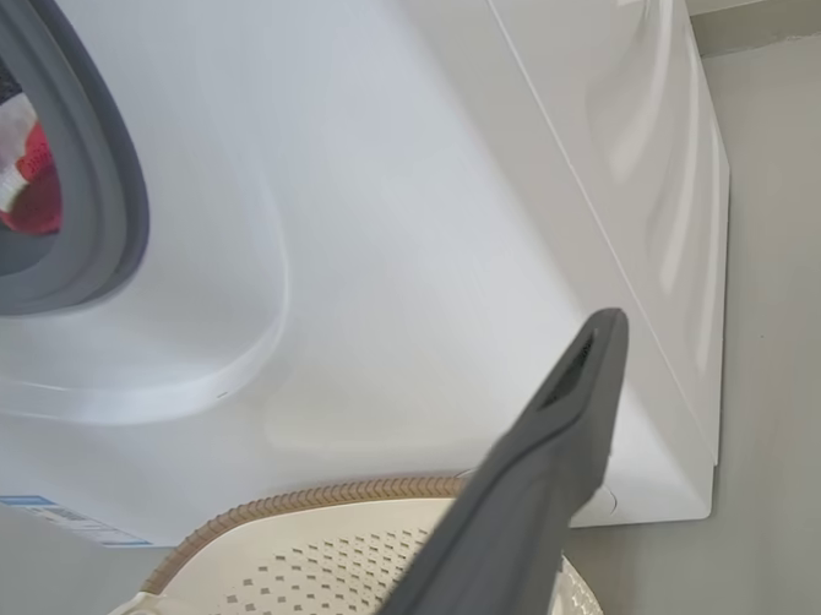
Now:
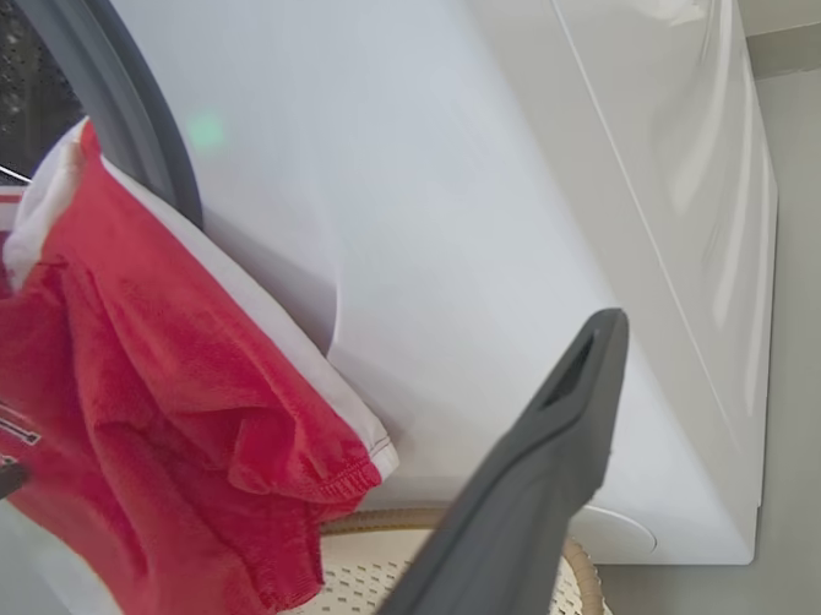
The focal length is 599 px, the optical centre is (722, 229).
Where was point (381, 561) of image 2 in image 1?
[347, 536]
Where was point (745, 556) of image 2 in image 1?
[703, 512]
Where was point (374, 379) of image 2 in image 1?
[328, 354]
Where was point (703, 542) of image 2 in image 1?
[662, 500]
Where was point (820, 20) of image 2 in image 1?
out of view
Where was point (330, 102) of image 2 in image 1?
[265, 79]
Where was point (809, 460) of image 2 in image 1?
[764, 419]
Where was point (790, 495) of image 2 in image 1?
[747, 453]
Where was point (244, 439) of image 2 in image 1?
moved
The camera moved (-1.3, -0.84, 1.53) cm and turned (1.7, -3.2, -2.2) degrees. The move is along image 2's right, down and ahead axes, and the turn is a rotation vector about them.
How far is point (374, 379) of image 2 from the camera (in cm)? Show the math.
In image 1: (328, 354)
Lens distortion: small
Corrected for the turn = (328, 354) rotated by (-1.7, 3.2, 2.2) degrees = (367, 354)
Disparity in y = 354 - 379 = -25 px
Pixels from centre = 354 - 229 = 125 px
Depth = (focal length * move down - pixels from centre * move ahead) / disparity = (599 * (-0.84) - 125 * 1.53) / (-25) = (-503.16 - 191.25) / (-25) = -694.41 / (-25) = 27.8 cm
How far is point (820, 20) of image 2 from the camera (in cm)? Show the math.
In image 1: out of view, so can't triangulate
Depth by eye: about 88.3 cm
